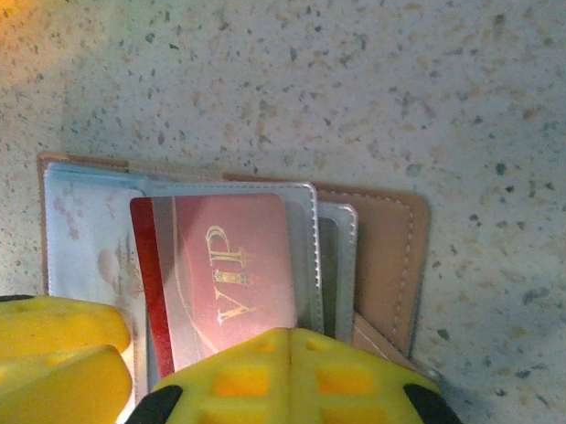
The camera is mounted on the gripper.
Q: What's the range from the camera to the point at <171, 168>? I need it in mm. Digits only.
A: 123
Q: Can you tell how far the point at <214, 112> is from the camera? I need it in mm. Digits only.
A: 111
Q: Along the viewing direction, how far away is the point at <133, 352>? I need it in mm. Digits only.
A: 127
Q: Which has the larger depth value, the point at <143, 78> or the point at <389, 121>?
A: point at <143, 78>
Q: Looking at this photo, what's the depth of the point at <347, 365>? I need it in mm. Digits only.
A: 70
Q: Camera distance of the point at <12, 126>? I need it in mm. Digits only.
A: 173
